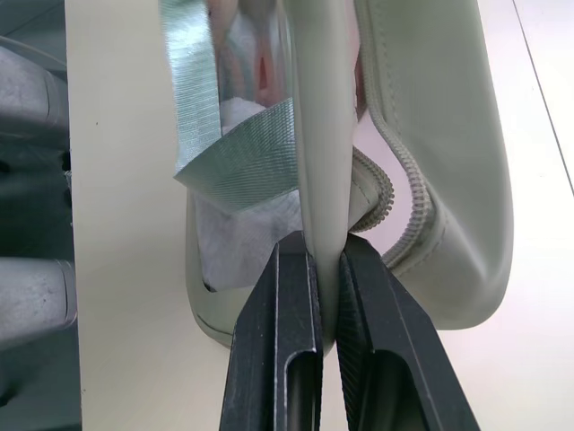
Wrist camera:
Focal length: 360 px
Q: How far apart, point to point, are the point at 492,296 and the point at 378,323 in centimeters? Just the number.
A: 5.6
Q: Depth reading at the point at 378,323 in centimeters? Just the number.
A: 6.1
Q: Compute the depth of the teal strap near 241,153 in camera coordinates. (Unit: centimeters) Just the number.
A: 10.6
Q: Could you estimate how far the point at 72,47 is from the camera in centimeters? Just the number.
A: 23.0
